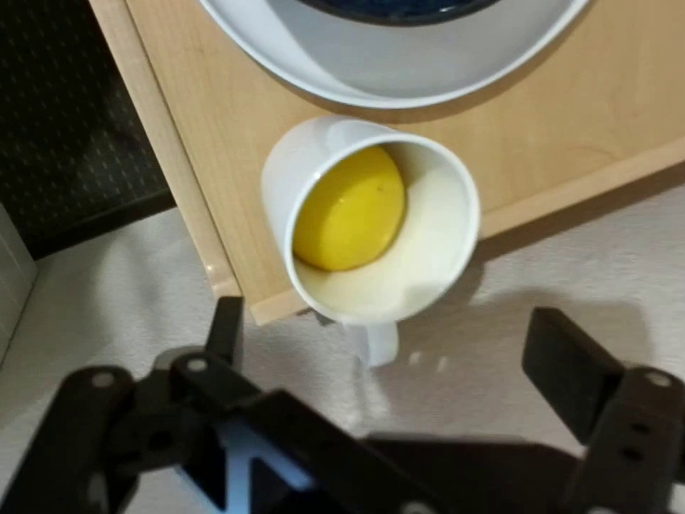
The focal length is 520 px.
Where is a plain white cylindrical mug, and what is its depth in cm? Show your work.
Pixel: (372, 295)
Edges: (272, 150), (447, 288)
Size in the image = √((447 − 272)² + (288 − 150)²) = 223 px
Real size ≈ 12.0 cm
Distance = focal length × real size ÷ size in the image = 520 × 12.0 ÷ 223 = 28.0 cm
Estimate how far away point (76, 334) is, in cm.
65.8
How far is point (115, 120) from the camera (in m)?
0.976
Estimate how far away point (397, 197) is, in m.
0.270
